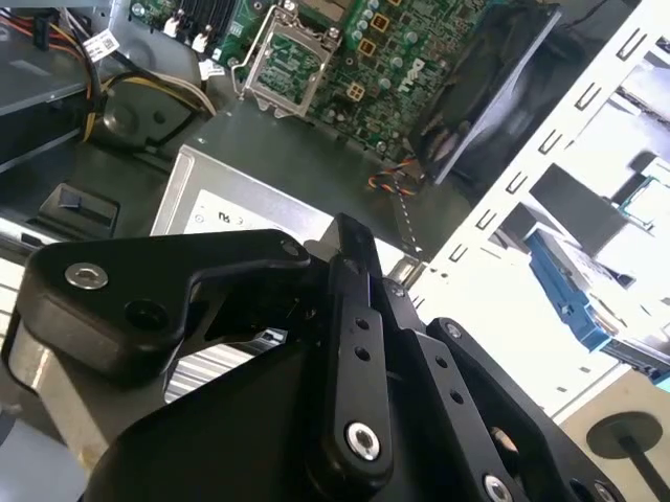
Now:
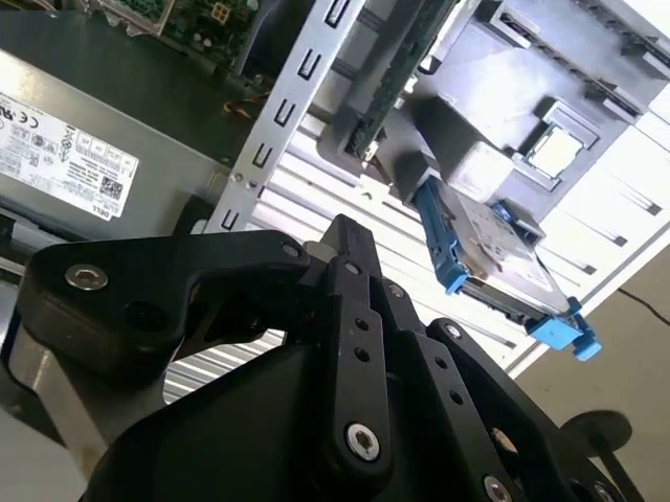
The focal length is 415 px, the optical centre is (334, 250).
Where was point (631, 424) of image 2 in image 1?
[661, 424]
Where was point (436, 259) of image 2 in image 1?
[569, 320]
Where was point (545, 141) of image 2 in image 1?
[642, 192]
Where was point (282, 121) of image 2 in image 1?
[482, 226]
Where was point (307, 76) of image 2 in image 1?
[512, 192]
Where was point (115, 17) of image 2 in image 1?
[265, 102]
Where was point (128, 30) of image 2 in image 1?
[275, 113]
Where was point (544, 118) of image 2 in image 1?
[643, 172]
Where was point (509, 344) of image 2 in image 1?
[584, 369]
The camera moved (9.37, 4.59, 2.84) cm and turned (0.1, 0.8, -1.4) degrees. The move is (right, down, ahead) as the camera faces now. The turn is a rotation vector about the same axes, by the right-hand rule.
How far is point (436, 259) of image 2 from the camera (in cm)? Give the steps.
In image 1: (569, 320)
Lens distortion: small
With the camera's turn undone = (569, 320) rotated by (-0.1, -0.8, 1.4) degrees = (560, 326)
Shift in x = 560 - 436 = 124 px
Pixels from centre = 560 - 334 = 226 px
Depth = (focal length * move right - pixels from centre * move ahead) / shift = (415 * 9.37 - 226 * 2.84) / 124 = (3888.55 - 641.84) / 124 = 3246.71 / 124 = 26.2 cm
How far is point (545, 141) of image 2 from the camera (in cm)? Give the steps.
In image 1: (642, 192)
Lens distortion: small
With the camera's turn undone = (642, 192) rotated by (-0.1, -0.8, 1.4) degrees = (634, 201)
Shift in x = 634 - 545 = 89 px
Pixels from centre = 634 - 334 = 300 px
Depth = (focal length * move right - pixels from centre * move ahead) / shift = (415 * 9.37 - 300 * 2.84) / 89 = (3888.55 - 852) / 89 = 3036.55 / 89 = 34.1 cm
